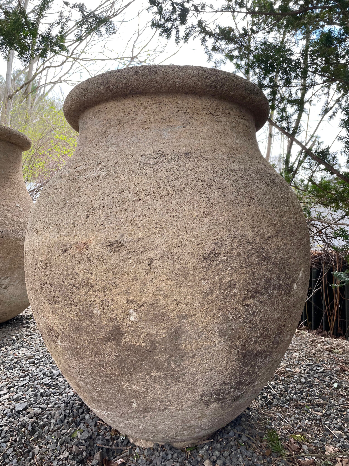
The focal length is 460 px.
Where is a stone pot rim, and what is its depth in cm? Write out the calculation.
Position in the image: (166, 86)
Edge pixels: (70, 91), (258, 88)
Size in the image = sqrt((258 - 70)^2 + (91 - 88)^2) = 188 px
True size: about 55.1 cm
Depth = focal length * true size / size in the image = 460 * 55.1 / 188 = 134.8 cm
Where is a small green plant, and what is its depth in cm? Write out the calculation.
Position in the image: (275, 442)
Edge pixels: (268, 430), (283, 456)
Size in the image = sqrt((283 - 268)^2 + (456 - 430)^2) = 30 px
True size: about 9.1 cm
Depth = focal length * true size / size in the image = 460 * 9.1 / 30 = 139.5 cm
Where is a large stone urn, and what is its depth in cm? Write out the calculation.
Position in the image: (167, 253)
Edge pixels: (164, 65), (167, 440)
Size in the image = sqrt((167 - 164)^2 + (440 - 65)^2) = 375 px
True size: about 100.5 cm
Depth = focal length * true size / size in the image = 460 * 100.5 / 375 = 123.3 cm
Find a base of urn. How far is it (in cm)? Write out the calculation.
Position in the image: (173, 443)
Edge pixels: (131, 442), (206, 441)
Size in the image = sqrt((206 - 131)^2 + (442 - 441)^2) = 75 px
True size: about 23.0 cm
Depth = focal length * true size / size in the image = 460 * 23.0 / 75 = 141.1 cm
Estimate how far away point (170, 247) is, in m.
1.160
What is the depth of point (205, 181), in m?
1.237
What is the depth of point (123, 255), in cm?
117.0
